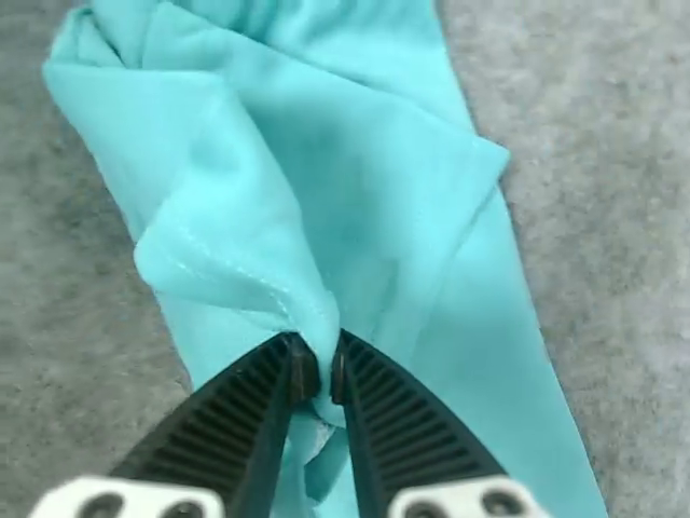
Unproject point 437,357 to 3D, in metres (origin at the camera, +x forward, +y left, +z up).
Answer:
(0.165, -0.028, -0.033)

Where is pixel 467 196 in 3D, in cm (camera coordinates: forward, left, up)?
(15.0, -3.5, 1.9)

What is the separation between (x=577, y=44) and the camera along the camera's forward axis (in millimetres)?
152

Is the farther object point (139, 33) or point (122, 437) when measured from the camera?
point (122, 437)

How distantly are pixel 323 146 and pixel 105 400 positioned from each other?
0.374 ft

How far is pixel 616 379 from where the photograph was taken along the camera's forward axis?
183 millimetres

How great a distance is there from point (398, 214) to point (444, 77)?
0.042 m

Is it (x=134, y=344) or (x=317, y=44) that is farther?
(x=134, y=344)

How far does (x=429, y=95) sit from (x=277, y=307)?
0.076m

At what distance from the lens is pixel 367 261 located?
0.156 metres

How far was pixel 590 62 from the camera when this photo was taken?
15.3 centimetres

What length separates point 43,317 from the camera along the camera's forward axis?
0.158 metres

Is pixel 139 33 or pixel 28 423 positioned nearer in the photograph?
pixel 139 33

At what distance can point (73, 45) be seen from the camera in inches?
4.98

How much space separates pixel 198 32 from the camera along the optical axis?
131 mm

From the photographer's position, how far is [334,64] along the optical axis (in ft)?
0.454

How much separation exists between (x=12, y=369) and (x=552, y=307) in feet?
0.607

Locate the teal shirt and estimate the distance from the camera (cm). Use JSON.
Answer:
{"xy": [356, 216], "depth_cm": 15.2}
